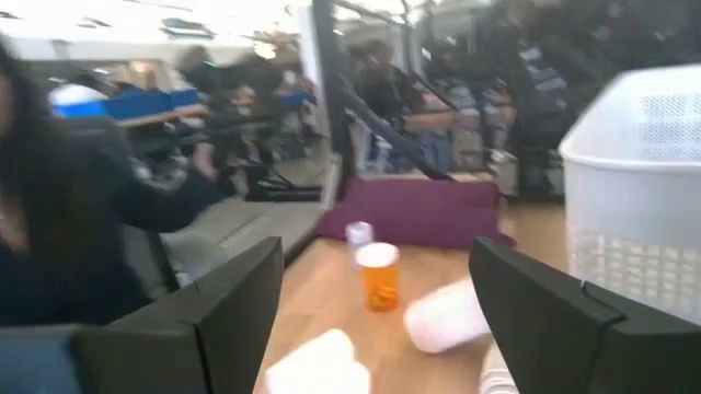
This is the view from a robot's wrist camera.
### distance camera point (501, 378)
The camera is 245 mm from point (501, 378).

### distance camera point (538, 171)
The camera is 626 mm from point (538, 171).

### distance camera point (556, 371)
The camera is 72 mm from point (556, 371).

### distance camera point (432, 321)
The camera is 317 mm from point (432, 321).

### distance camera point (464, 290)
The camera is 308 mm from point (464, 290).

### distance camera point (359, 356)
The camera is 343 mm from point (359, 356).

